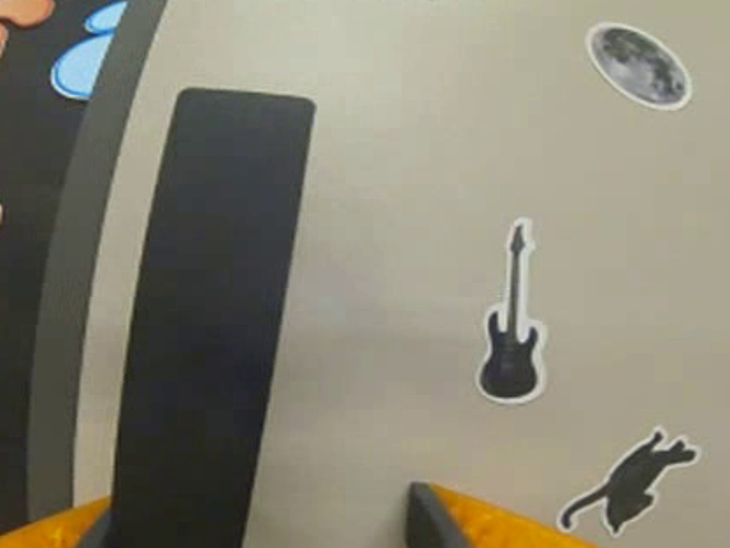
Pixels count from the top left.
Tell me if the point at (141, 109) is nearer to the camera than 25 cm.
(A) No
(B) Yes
B

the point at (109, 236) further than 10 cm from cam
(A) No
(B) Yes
B

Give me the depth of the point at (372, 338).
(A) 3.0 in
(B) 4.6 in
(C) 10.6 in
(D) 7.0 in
D

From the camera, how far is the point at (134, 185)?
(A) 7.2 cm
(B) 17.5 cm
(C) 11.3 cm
B

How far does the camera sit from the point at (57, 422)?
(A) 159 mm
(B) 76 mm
A

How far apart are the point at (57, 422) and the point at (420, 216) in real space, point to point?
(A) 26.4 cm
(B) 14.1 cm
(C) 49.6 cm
B

